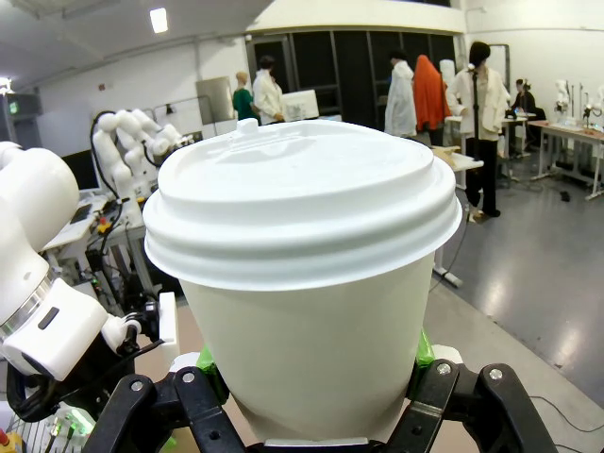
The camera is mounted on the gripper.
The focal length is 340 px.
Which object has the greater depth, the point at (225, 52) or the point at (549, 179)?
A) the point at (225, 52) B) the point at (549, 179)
A

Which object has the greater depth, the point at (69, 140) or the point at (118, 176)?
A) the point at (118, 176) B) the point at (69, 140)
B

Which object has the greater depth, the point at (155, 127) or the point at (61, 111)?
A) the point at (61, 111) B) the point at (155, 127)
A

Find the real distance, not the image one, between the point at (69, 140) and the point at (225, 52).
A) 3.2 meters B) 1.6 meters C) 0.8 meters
A

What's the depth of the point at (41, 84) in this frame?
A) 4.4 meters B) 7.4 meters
A

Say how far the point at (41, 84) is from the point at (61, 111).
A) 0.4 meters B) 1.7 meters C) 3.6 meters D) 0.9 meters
D

